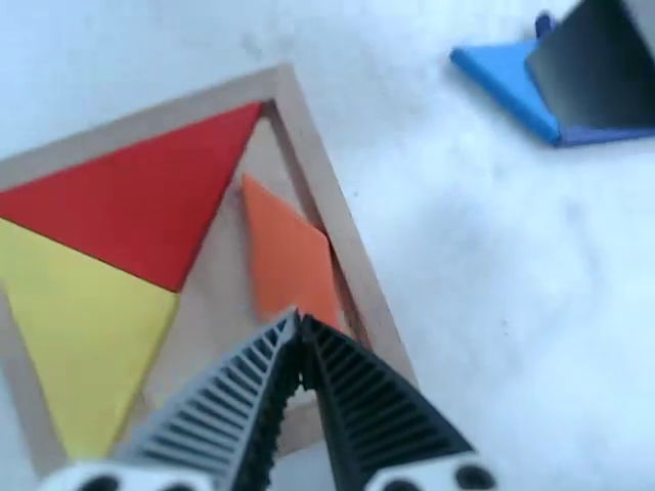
### How far from the camera would you say the wooden tray at 307,142 is?
(A) 6.2 inches
(B) 11.8 inches
(A) 6.2 inches

### How far into the scene is pixel 407,142, counting from the camera?
(A) 6.5 inches
(B) 9.6 inches
(C) 3.0 inches
(D) 4.4 inches
(A) 6.5 inches

### How far away from the viewer does pixel 340,364 sit?
(A) 4.1 inches
(B) 2.3 inches
(C) 0.7 inches
(D) 1.3 inches
(A) 4.1 inches

### If you measured straight from pixel 201,169 to the wooden tray at 307,142 with a ruler, what would you get?
(A) 2.4 inches
(B) 0.9 inches
(C) 1.4 inches
(D) 3.9 inches
(C) 1.4 inches

### Tell me the distance from the viewpoint to pixel 244,47.
(A) 6.4 inches
(B) 3.4 inches
(A) 6.4 inches

### At what distance from the camera does pixel 33,436 appear?
(A) 2.7 inches
(B) 5.7 inches
(C) 0.6 inches
(D) 1.3 inches
(B) 5.7 inches

### Guess how far pixel 332,98 is from the lens.
(A) 29.2 inches
(B) 62.0 inches
(C) 13.8 inches
(D) 6.5 inches
(D) 6.5 inches

